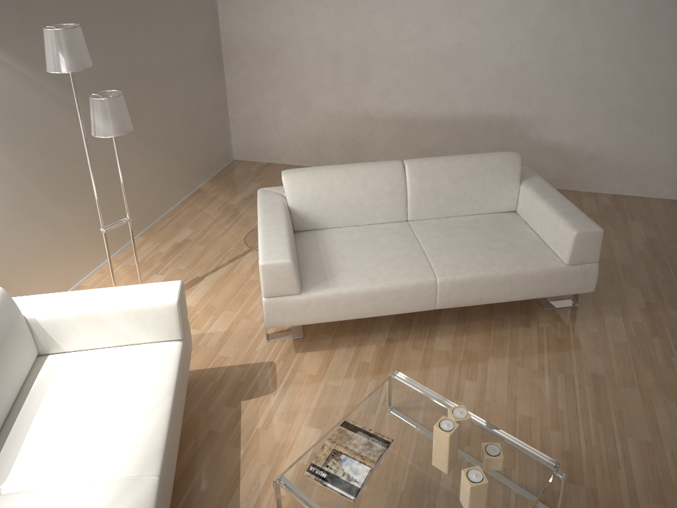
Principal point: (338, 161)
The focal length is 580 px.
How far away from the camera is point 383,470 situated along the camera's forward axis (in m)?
2.06

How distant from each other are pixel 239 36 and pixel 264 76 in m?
0.41

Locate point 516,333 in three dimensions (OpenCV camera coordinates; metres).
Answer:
(0.96, 0.92, 3.11)

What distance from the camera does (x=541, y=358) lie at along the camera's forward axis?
293 cm

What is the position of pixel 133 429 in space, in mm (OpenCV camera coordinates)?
(-736, 965, 2082)

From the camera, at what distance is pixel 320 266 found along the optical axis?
3051mm

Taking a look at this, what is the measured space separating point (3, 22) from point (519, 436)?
317 cm

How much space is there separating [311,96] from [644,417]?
3458 mm

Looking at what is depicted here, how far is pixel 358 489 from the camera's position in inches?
76.9

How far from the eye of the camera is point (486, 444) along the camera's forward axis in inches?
81.8

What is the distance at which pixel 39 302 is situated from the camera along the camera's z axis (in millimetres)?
2508

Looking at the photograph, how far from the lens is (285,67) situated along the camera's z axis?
16.7 feet

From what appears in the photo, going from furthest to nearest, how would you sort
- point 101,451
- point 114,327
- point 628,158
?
point 628,158 → point 114,327 → point 101,451

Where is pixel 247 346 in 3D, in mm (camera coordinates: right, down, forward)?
(-482, 984, 3072)

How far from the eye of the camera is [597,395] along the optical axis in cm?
269

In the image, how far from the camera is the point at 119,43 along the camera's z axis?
3854 mm

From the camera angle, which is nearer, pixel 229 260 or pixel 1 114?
pixel 1 114

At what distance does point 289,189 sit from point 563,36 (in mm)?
2458

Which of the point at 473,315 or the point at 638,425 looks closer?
the point at 638,425

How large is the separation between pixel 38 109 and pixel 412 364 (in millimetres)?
2458

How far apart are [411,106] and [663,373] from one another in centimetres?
272

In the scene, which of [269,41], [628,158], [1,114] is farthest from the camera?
[269,41]

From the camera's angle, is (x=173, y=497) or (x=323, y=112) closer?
(x=173, y=497)
